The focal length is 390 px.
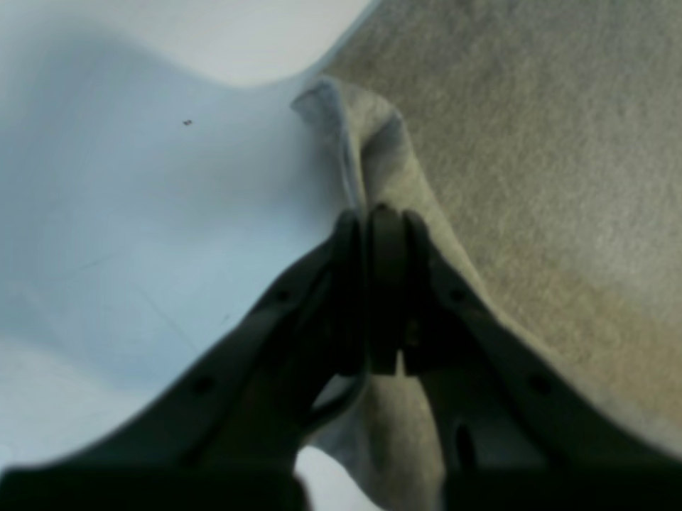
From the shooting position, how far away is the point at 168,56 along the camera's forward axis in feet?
0.520

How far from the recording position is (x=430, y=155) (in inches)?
7.29

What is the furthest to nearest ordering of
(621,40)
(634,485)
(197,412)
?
(621,40), (197,412), (634,485)

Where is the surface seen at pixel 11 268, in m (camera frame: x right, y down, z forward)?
(-0.115, 0.005, 0.145)

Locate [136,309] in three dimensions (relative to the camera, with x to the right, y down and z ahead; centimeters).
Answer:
(-7.8, 2.1, 15.6)

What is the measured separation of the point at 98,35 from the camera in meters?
0.151

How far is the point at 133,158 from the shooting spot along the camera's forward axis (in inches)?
6.15

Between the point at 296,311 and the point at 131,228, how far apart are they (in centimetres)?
10.6

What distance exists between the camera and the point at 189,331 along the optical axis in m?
0.160

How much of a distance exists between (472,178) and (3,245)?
0.635 feet

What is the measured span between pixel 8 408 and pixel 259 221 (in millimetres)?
109

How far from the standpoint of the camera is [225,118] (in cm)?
16.7

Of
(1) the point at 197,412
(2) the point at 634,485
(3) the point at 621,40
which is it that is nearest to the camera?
(2) the point at 634,485

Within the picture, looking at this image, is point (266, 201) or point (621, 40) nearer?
point (266, 201)

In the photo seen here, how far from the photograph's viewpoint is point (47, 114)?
147 mm

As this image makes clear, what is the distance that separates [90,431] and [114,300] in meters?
0.049

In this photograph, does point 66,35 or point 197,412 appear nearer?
point 197,412

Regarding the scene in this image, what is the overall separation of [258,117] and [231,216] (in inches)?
1.77

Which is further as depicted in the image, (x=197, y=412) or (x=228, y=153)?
(x=228, y=153)

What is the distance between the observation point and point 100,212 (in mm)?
153

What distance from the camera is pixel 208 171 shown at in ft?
0.542

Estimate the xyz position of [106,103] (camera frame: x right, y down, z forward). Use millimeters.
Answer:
(-87, -57, 153)

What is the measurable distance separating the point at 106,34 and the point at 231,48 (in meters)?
0.045
